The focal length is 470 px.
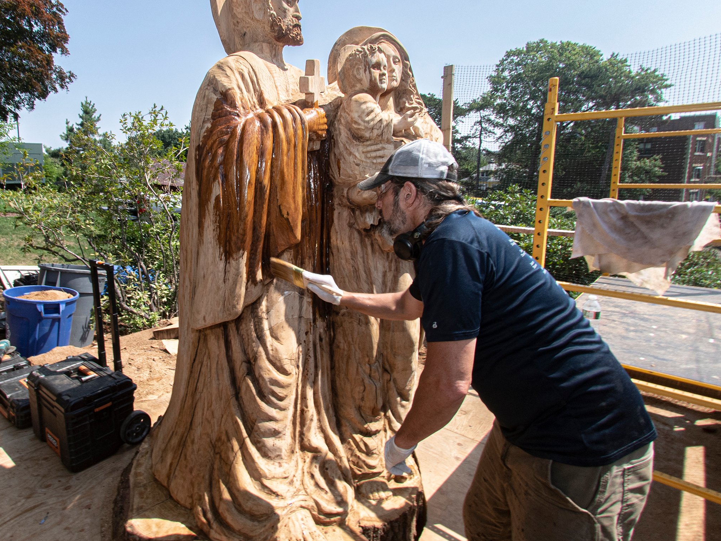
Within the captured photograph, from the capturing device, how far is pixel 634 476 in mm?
1960

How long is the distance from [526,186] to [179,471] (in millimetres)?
12168

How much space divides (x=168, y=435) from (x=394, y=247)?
1.66 meters

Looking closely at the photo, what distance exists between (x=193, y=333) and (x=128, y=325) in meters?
4.84

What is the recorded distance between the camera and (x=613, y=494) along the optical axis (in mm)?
1910

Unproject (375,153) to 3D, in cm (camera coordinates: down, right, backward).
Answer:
(-63, 5, -256)

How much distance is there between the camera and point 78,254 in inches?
314

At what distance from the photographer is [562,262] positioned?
8.42 metres

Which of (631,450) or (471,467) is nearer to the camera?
(631,450)

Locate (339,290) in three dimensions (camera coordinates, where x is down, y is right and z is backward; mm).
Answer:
(77, -115, -2095)

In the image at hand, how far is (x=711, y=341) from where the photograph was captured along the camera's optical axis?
13.5 feet

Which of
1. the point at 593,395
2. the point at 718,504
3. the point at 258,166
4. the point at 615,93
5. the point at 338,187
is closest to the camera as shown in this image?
the point at 593,395

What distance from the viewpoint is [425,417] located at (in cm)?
171

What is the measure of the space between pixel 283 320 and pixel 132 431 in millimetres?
1981

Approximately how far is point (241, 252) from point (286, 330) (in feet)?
1.50

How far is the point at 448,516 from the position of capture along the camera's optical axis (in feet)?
11.1

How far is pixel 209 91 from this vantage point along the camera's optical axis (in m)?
2.13

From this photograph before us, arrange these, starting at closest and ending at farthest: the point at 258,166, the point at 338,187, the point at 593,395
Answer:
1. the point at 593,395
2. the point at 258,166
3. the point at 338,187

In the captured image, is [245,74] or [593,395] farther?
[245,74]

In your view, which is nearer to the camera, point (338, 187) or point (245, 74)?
point (245, 74)

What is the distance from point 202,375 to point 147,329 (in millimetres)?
4130

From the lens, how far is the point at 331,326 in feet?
9.08

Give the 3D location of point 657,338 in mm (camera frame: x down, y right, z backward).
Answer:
(454, 2069, -4080)
